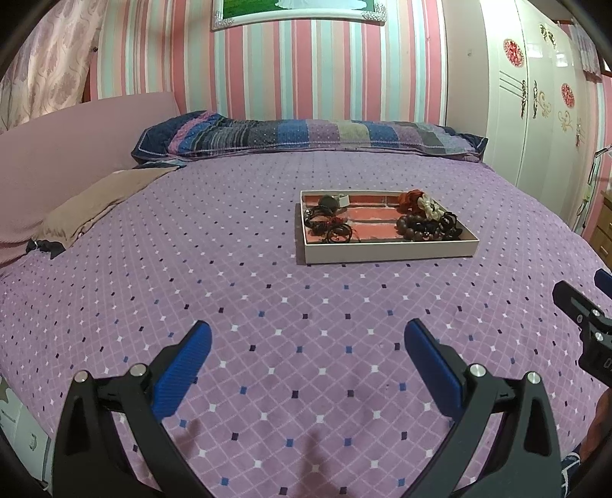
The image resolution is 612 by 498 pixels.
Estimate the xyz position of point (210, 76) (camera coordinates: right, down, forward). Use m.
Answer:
(-0.783, -1.429, 1.413)

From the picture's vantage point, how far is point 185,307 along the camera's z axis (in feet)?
0.933

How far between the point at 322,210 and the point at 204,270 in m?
0.275

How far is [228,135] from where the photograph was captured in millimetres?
1170

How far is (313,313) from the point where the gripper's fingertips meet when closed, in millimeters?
157

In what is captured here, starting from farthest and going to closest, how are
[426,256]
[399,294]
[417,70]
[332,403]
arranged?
[417,70] > [426,256] > [399,294] > [332,403]

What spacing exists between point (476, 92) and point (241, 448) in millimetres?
1941

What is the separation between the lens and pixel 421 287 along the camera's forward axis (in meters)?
0.308

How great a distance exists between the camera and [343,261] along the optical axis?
1.197 ft

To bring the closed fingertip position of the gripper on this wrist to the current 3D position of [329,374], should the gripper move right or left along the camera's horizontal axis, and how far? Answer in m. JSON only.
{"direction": "right", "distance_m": 0.023}

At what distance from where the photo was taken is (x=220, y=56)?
131.5 centimetres

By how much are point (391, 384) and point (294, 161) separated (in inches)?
36.35

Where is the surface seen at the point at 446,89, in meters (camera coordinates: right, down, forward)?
(1.167, -1.349, 1.359)

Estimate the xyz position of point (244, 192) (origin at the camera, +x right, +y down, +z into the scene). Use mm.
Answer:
(-181, -170, 655)

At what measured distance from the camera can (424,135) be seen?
1.168 meters

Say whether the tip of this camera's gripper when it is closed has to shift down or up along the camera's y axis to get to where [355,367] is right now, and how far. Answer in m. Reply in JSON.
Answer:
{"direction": "down", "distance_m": 0.084}

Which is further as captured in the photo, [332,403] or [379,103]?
[379,103]

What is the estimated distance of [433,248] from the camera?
1.182 feet

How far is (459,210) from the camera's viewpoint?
54.0 centimetres

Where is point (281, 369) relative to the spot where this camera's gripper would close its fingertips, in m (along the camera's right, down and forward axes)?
(-0.025, 0.086, 0.088)

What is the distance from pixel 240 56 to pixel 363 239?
6.141ft

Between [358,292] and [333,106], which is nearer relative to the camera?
[358,292]

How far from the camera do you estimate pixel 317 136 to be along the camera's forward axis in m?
1.135

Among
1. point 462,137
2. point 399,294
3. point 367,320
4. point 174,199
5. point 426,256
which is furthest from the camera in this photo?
point 462,137

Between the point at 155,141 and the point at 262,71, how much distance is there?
966 millimetres

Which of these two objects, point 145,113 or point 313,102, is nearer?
point 145,113

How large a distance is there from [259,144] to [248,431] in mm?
1235
